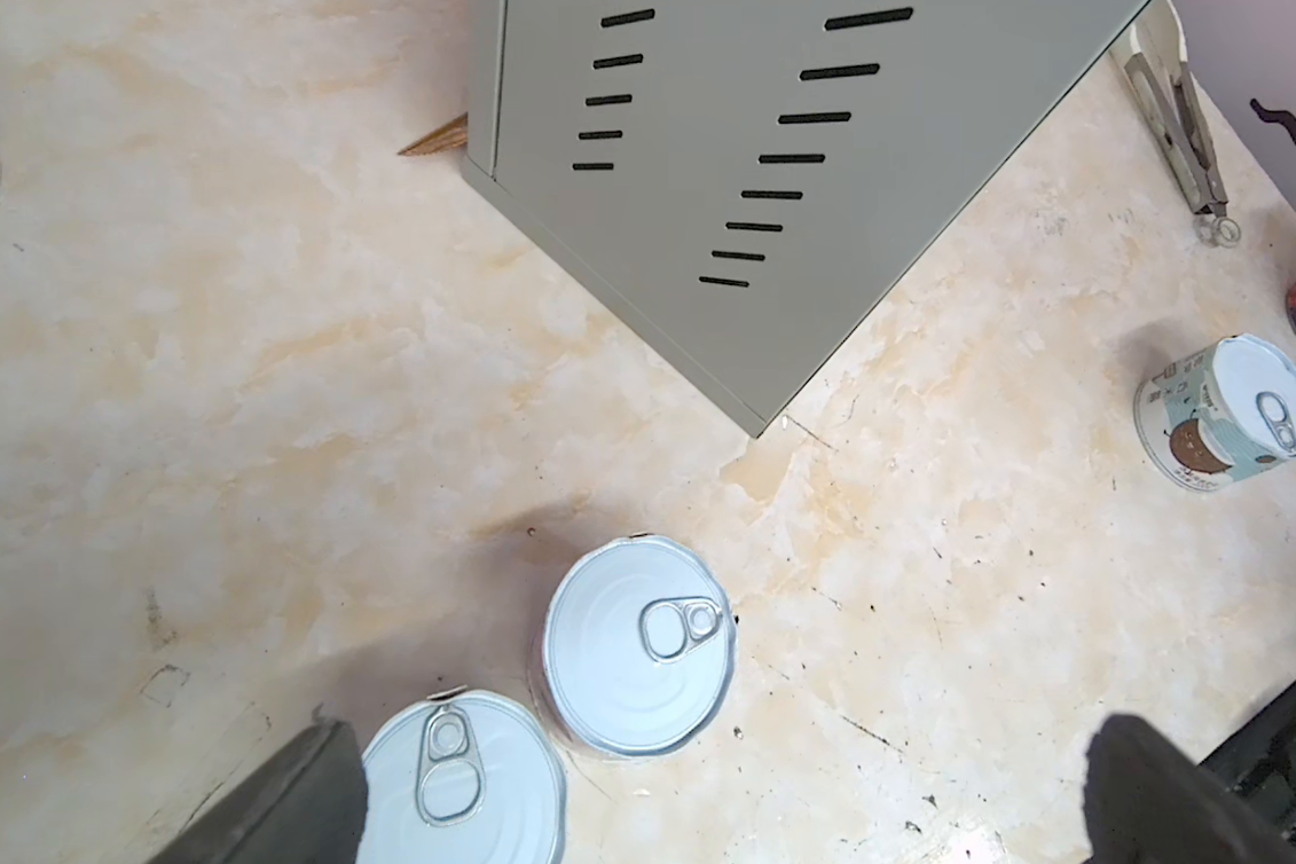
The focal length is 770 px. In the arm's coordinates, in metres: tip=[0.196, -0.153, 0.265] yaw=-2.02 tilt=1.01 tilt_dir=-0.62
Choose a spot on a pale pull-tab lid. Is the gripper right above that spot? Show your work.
Pale pull-tab lid: at (677, 623)
Where the gripper would land: (557, 792)
Gap right in the image ≈ 0.041 m
Gap up in the image ≈ 0.053 m
Image right, in the arm's axes = (cos(yaw), sin(yaw)) = (cos(-2.02), sin(-2.02)) = (-0.434, -0.901)
Image up, in the arm's axes = (-sin(yaw), cos(yaw)) = (0.901, -0.434)
Move = gap right * image right + gap up * image up = 0.041 * (-0.434, -0.901) + 0.053 * (0.901, -0.434) = (0.030, -0.060) m
Goal = tip + move = (0.196, -0.153) + (0.030, -0.060) = (0.226, -0.213) m
Distance to move = sqrt(0.030^2 + (-0.060)^2) = 0.067 m
Lined up (within 0.02 m)? 0.067 >= 0.02, so no
